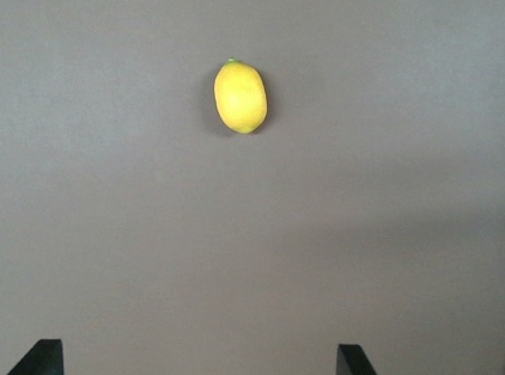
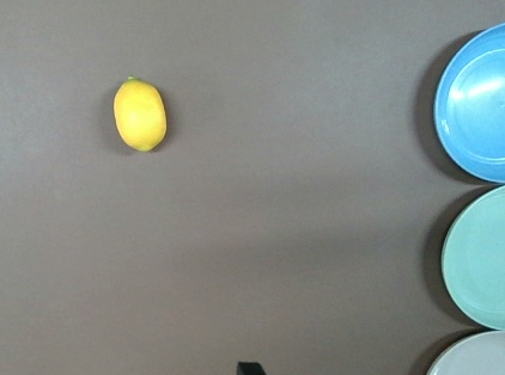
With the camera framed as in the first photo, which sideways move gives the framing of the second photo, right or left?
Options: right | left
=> right
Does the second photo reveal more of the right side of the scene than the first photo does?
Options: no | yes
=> yes
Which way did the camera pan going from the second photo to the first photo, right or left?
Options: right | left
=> left
